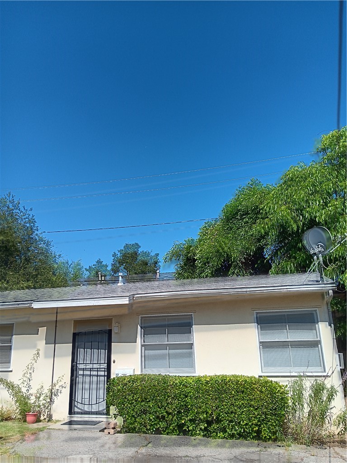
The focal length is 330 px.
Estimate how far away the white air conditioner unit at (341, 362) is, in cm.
718.4
